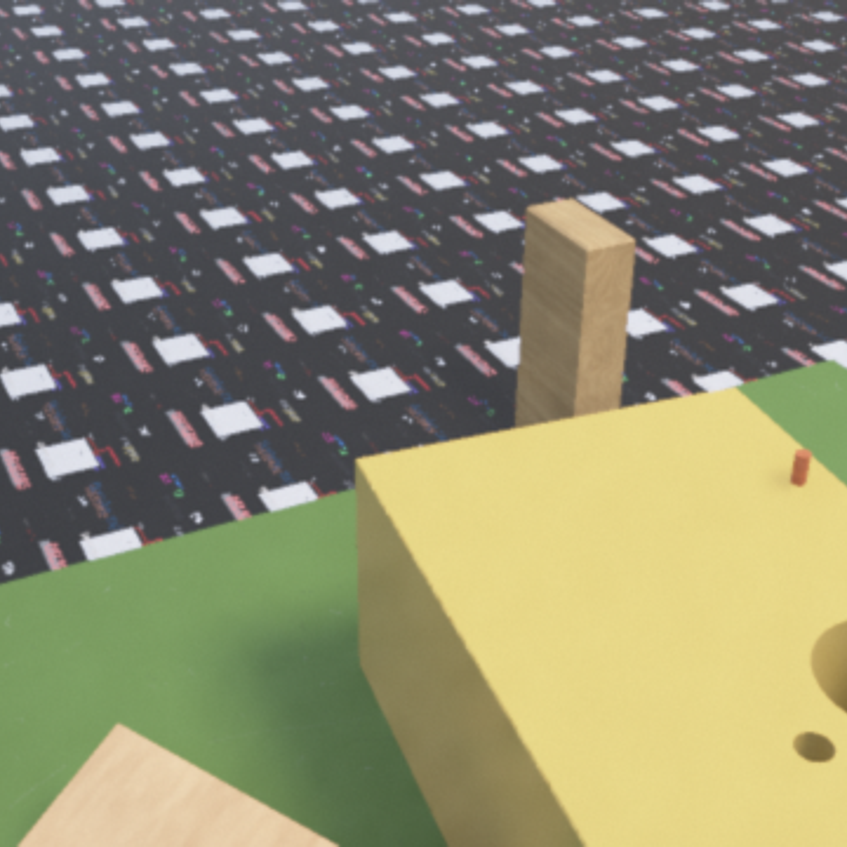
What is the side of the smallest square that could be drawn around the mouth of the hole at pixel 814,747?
0.9 centimeters
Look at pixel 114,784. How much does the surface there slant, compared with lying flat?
20°
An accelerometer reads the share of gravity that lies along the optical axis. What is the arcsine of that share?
31°
